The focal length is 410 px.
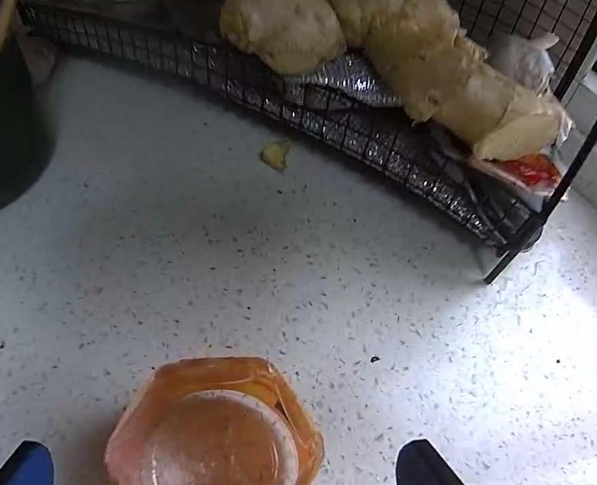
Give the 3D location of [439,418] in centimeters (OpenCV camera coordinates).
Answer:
(6.6, 7.5, 16.5)

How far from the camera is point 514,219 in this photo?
0.634ft

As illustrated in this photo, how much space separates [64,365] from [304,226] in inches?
5.22

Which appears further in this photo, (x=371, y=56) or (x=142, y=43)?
(x=142, y=43)

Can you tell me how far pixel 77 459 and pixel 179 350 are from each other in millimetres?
64

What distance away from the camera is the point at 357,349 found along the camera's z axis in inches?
6.95

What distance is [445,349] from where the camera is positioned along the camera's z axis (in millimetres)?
185

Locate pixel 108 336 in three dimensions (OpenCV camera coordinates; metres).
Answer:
(-0.082, 0.039, 0.160)

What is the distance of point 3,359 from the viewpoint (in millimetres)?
143

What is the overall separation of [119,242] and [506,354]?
0.671ft

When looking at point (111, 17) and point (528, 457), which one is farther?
point (111, 17)

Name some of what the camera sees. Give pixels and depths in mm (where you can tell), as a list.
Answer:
- small yellowish scrap (274,156): 233 mm
- speckled white countertop (154,284): 178 mm
- black wire rack (360,149)
- orange plastic jelly cup (217,453)

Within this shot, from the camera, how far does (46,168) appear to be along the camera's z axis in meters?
0.21

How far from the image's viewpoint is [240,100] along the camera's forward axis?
0.817 ft

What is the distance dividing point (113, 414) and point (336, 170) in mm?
174

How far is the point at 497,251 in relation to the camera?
20.7 centimetres

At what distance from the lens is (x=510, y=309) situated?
0.21 meters
